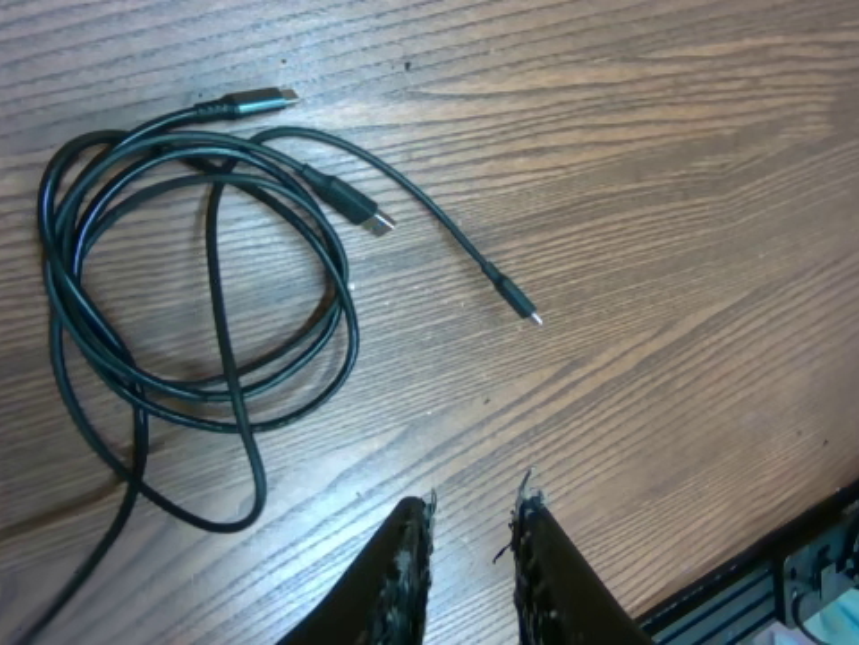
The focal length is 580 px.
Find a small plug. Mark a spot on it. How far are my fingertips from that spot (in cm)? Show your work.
Where the fingertips would meet: pixel (475, 529), depth ≈ 9.5 cm
Small plug: pixel (349, 203), depth ≈ 26.8 cm
Forward = object depth − fingertip depth = 26.8 − 9.5 = 17.3 cm
Right of the fingertips ≈ -6.0 cm
Down from the fingertips ≈ -8.9 cm
Straight-line distance = √(forward² + right² + down²) = √(17.3² + (-6.0)² + (-8.9)²) = 20.4 cm
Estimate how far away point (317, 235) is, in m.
0.272
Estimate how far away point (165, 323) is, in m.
0.251
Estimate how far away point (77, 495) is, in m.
0.248
